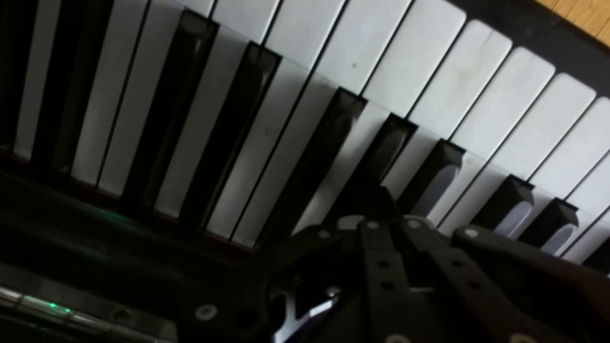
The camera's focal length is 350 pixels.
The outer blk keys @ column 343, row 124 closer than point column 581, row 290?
nope
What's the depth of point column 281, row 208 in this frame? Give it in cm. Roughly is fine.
That's 18 cm.
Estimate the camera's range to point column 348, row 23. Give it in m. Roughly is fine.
That's 0.14 m.
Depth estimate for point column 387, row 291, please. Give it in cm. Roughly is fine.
I'd say 9 cm.
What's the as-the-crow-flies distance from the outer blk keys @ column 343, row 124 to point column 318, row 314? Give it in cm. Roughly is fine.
Approximately 8 cm.
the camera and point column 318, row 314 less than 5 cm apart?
nope
